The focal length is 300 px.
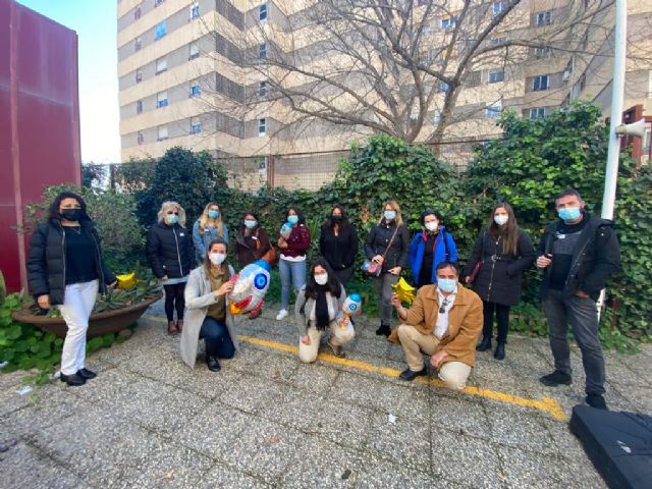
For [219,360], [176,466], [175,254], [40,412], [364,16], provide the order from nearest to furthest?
[176,466]
[40,412]
[219,360]
[175,254]
[364,16]

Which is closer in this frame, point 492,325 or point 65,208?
point 65,208

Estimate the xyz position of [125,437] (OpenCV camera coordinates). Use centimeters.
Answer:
(-150, 144, 226)

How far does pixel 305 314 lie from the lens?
3.49 meters

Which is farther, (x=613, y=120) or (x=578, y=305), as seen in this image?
(x=613, y=120)

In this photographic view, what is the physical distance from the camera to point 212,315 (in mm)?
3418

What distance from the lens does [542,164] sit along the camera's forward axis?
4.44 meters

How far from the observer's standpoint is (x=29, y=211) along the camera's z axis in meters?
4.61

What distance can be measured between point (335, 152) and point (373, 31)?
5.96 metres

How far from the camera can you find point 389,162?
5.30 metres

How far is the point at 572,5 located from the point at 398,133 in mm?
4992

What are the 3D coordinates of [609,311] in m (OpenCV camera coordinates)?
(3.99, 0.94, 4.25)

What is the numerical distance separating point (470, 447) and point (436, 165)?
4227mm

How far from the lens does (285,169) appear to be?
676 cm

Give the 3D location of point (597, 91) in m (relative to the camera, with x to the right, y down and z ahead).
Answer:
(11.49, -6.49, 12.81)

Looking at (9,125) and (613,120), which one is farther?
(9,125)

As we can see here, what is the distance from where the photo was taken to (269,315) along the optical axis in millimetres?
5039

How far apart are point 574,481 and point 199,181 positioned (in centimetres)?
772

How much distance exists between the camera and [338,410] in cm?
262

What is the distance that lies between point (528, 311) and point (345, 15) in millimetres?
7808

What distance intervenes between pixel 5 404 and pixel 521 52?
1231 centimetres

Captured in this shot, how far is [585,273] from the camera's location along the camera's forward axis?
2672mm

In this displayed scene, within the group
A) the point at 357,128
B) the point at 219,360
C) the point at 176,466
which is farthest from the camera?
the point at 357,128
